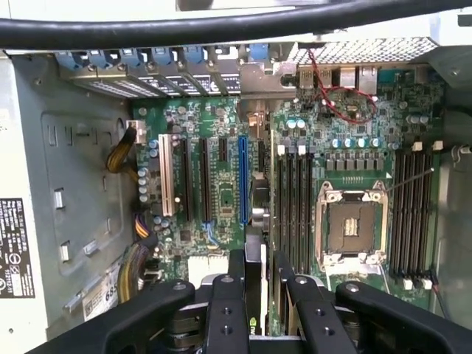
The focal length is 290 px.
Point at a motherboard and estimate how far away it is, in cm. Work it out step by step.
Location: (346, 187)
Edges: (138, 166), (437, 190)
Size in the image = sqrt((437 - 138)^2 + (190 - 166)^2) = 300 px
Real size: about 32.1 cm
Depth = focal length * real size / size in the image = 290 * 32.1 / 300 = 31.0 cm
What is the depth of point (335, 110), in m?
0.293
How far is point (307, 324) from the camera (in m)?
0.079
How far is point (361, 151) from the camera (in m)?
0.302
